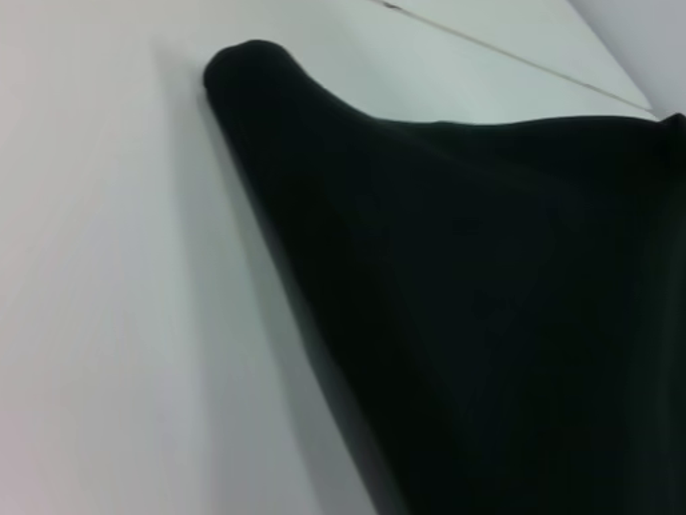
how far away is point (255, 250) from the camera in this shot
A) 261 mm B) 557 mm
A)
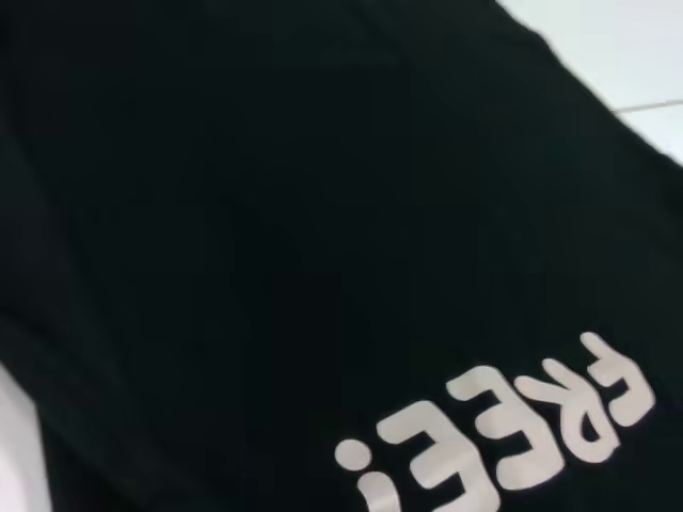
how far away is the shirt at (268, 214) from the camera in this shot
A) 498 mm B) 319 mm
B)
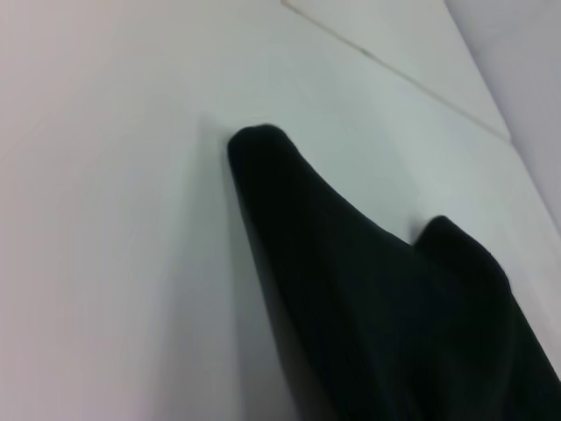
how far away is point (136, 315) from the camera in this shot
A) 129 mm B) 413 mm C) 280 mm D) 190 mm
D)
